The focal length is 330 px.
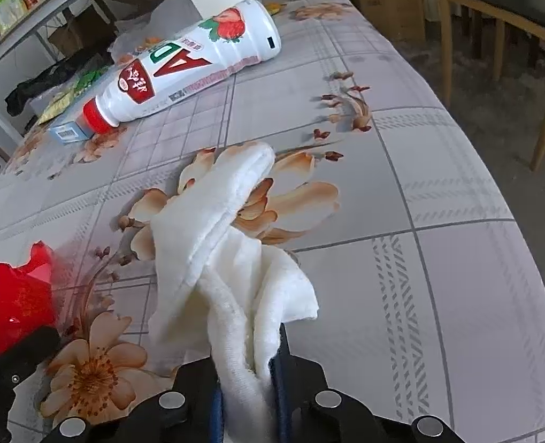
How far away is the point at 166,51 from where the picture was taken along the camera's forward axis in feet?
0.825

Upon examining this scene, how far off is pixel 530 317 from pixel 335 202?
107mm

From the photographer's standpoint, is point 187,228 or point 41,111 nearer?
point 187,228

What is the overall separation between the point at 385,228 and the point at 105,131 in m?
0.280

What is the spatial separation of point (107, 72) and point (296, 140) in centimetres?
33.9

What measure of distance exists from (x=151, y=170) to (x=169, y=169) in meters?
0.019

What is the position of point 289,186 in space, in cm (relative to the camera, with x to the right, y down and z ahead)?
(0.9, -1.9, 17.8)

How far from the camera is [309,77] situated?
0.821ft

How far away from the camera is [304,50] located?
0.949 feet

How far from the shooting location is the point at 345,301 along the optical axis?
127 millimetres

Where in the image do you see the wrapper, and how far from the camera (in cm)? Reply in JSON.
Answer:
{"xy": [23, 298], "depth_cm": 14.2}

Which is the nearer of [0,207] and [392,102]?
[392,102]

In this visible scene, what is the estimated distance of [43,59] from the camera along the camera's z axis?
1311 millimetres

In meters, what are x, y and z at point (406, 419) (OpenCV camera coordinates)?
(0.048, 0.067, 0.091)

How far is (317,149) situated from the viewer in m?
0.190

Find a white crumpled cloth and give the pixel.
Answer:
(223, 237)

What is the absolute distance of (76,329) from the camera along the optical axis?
16.1 centimetres

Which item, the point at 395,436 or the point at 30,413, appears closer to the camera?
the point at 395,436

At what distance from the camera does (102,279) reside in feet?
0.587
